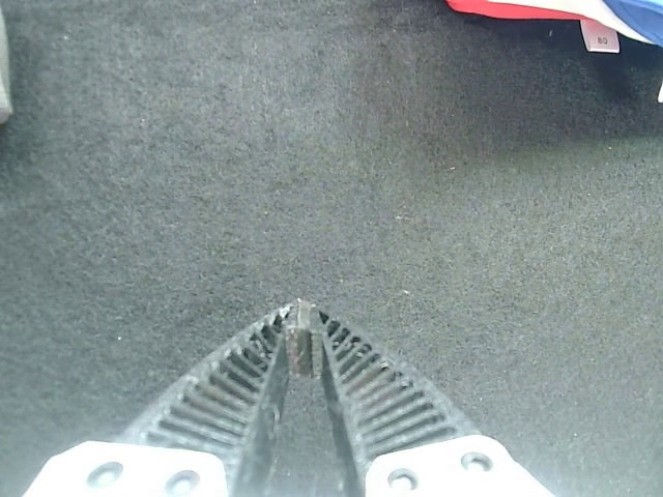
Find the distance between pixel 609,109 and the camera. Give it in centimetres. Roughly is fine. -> ~20 centimetres.
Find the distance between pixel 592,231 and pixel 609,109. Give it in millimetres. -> ~56 millimetres.
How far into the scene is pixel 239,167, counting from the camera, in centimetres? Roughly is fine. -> ~16 centimetres.
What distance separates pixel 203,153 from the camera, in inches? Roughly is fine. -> ~6 inches.
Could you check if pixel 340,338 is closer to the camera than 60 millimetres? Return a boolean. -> False
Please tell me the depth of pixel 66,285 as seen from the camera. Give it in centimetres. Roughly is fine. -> ~14 centimetres.
